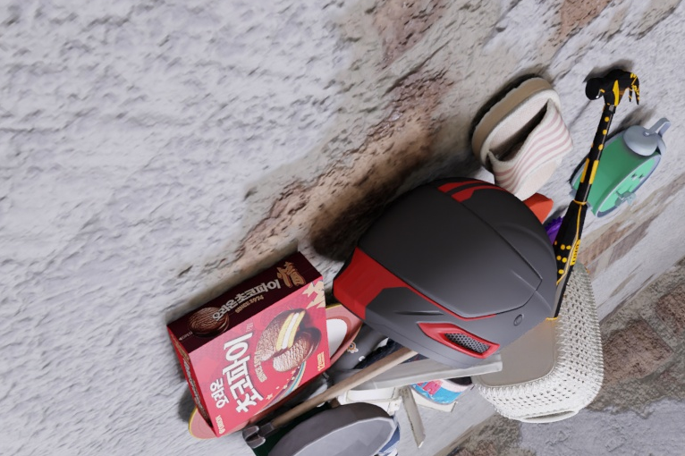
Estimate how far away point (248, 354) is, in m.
0.745
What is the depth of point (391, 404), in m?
1.133
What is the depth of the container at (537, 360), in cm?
115.2
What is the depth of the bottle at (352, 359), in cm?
103.4
